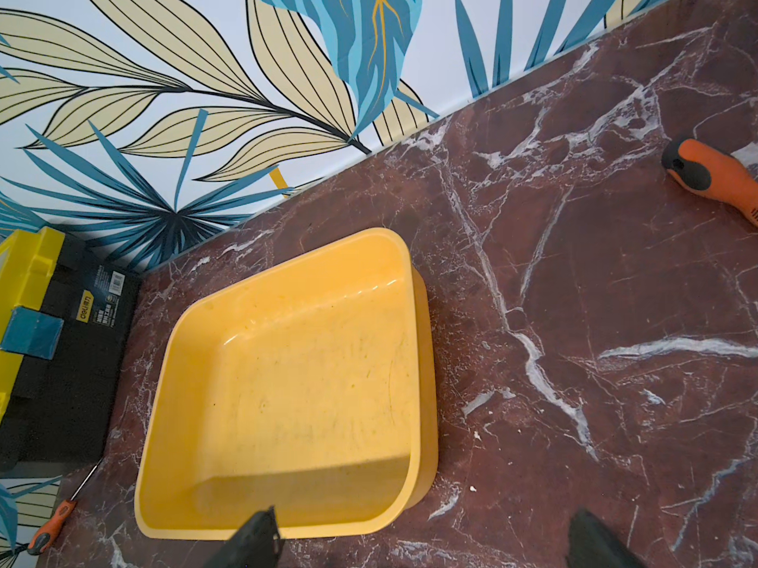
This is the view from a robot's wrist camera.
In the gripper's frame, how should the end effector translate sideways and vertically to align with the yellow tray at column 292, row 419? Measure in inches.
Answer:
5.8in to the left and 7.6in down
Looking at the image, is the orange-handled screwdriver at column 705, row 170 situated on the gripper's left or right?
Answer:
right
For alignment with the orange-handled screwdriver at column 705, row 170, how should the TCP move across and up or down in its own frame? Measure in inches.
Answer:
8.4in to the right and 2.3in up
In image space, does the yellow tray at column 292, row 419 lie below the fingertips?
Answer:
no
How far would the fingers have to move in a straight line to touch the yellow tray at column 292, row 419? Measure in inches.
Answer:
roughly 14.0in
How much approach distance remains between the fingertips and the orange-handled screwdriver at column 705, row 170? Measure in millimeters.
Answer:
roughly 233mm
